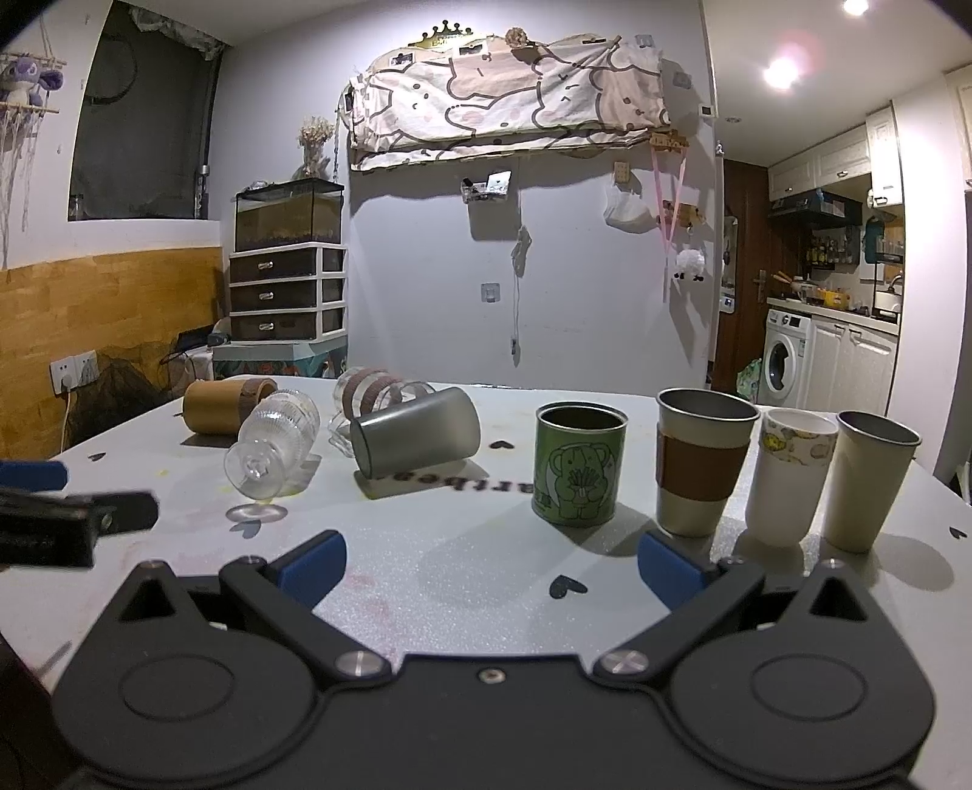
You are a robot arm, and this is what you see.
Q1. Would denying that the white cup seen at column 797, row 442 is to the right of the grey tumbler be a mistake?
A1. yes

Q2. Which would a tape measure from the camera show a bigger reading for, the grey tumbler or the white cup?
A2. the grey tumbler

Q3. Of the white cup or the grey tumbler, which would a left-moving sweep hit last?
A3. the grey tumbler

